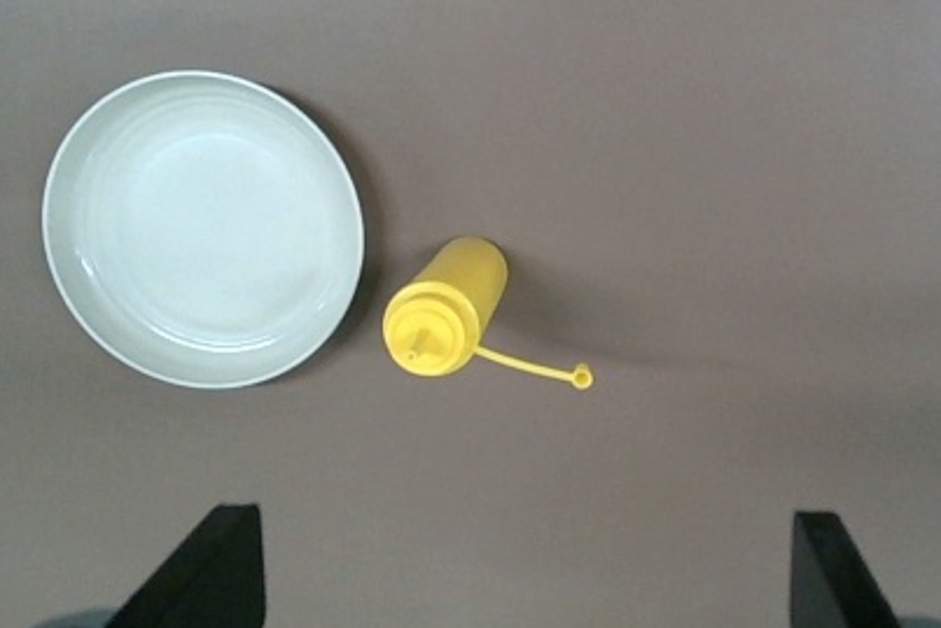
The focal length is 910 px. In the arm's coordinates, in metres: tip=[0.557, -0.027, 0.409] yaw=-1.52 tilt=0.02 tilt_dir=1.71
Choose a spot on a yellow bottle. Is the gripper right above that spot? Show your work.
Yellow bottle: pixel (435, 321)
Going straight down, the gripper lands at: (584, 220)
Offset right in the image ≈ -0.067 m
Offset up in the image ≈ -0.027 m
Image right, in the arm's axes = (cos(yaw), sin(yaw)) = (cos(-1.52), sin(-1.52)) = (0.051, -0.999)
Image up, in the arm's axes = (-sin(yaw), cos(yaw)) = (0.999, 0.051)
Move = offset right × image right + offset up × image up = -0.067 × (0.051, -0.999) + (-0.027) × (0.999, 0.051) = (-0.030, 0.066) m
Target = tip + move = (0.557, -0.027) + (-0.030, 0.066) = (0.527, 0.039) m
Length of the move = √((-0.030)² + 0.066²) = 0.072 m
Lined up (within 0.02 m)? 0.072 ≥ 0.02, so no
